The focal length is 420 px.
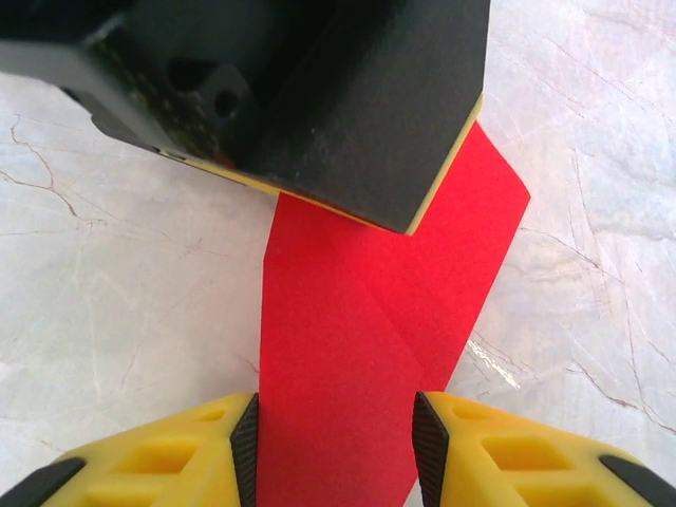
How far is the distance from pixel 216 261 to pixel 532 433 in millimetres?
98

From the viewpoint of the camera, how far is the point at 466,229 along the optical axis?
153 mm

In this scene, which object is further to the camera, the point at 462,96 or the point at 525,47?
the point at 525,47

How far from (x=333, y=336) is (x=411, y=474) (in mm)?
46

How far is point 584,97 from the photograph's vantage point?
209 millimetres

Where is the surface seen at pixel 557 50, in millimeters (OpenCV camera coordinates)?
(119, -109, 218)

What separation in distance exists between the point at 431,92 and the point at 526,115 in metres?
0.153

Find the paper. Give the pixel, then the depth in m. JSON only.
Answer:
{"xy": [349, 338], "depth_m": 0.126}

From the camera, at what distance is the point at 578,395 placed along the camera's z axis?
14.8 centimetres

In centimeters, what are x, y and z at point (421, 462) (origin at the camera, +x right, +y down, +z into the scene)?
(1.8, 4.3, 8.6)

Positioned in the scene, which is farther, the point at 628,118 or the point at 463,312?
the point at 628,118

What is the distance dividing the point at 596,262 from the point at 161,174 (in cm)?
17.3

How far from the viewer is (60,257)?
119mm

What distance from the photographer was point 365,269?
0.136 metres

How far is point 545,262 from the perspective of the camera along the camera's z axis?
0.165 m

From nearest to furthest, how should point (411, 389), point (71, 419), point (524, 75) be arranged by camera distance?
point (71, 419) < point (411, 389) < point (524, 75)

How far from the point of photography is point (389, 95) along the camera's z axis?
5.7cm

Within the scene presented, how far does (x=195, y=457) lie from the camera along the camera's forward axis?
6.3 centimetres
